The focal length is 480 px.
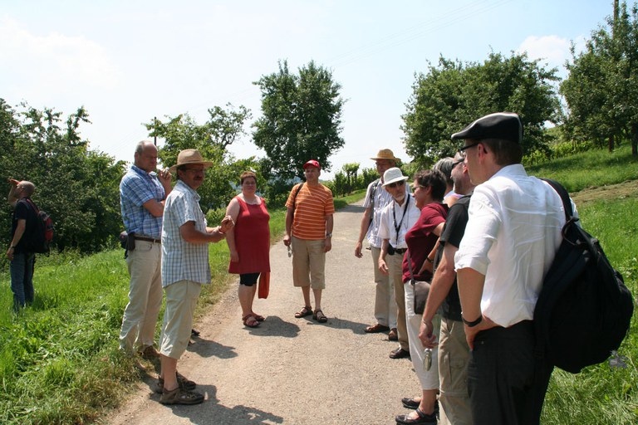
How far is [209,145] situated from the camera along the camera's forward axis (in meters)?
29.0

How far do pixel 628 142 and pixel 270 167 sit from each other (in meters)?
21.2

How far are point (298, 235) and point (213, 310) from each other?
68.8 inches

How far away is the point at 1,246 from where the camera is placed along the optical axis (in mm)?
21109

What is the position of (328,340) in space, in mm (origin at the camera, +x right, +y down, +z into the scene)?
(118, 1579, 5871)

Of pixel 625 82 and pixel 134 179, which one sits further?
pixel 625 82

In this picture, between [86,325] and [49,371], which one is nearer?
[49,371]

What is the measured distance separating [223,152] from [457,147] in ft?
42.9

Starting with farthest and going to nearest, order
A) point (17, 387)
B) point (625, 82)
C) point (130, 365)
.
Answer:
point (625, 82) > point (130, 365) > point (17, 387)

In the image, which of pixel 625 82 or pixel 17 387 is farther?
pixel 625 82

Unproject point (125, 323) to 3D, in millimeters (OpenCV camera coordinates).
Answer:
(-1982, 1138, 4898)

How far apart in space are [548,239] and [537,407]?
77cm

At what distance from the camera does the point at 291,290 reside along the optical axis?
8562mm

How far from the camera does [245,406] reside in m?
4.24

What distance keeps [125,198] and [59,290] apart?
3.40m

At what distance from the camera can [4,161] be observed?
24.3 metres

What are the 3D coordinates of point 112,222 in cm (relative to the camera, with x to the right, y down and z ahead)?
(-1336, 62, 3089)

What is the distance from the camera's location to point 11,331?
514 centimetres

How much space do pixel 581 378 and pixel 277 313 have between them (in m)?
4.25

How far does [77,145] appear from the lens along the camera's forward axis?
3362cm

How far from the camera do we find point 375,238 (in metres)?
6.26

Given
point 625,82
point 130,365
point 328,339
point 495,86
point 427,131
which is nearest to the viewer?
point 130,365

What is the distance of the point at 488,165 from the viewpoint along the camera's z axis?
2.23 metres
